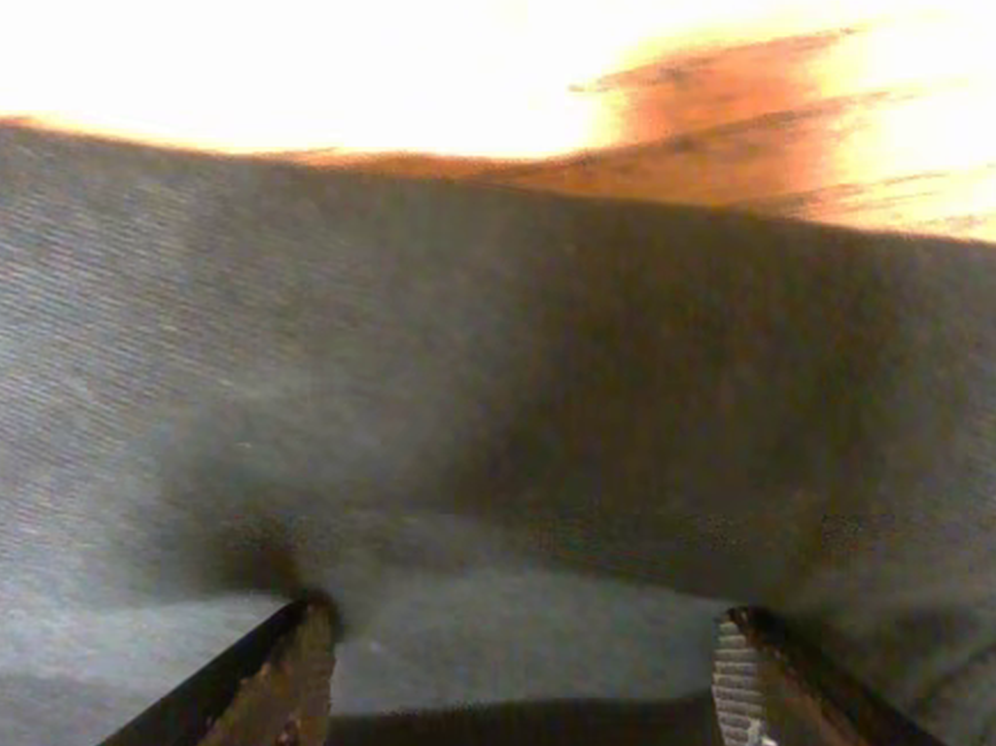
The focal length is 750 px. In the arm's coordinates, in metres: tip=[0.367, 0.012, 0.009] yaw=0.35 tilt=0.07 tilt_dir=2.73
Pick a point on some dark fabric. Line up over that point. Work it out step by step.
Dark fabric: at (198, 384)
Spot straight below the gripper: (521, 624)
Error right in the image ≈ -0.033 m
Error up in the image ≈ 0.037 m
Image right, in the arm's axes = (cos(yaw), sin(yaw)) = (cos(0.35), sin(0.35)) = (0.939, 0.343)
Image up, in the arm's axes = (-sin(yaw), cos(yaw)) = (-0.343, 0.939)
Move = error right × image right + error up × image up = -0.033 × (0.939, 0.343) + 0.037 × (-0.343, 0.939) = (-0.044, 0.023) m
Target = tip + move = (0.367, 0.012) + (-0.044, 0.023) = (0.323, 0.035) m
Distance to move = √((-0.044)² + 0.023²) = 0.050 m
Lined up already (within 0.02 m)? 0.050 ≥ 0.02, so no
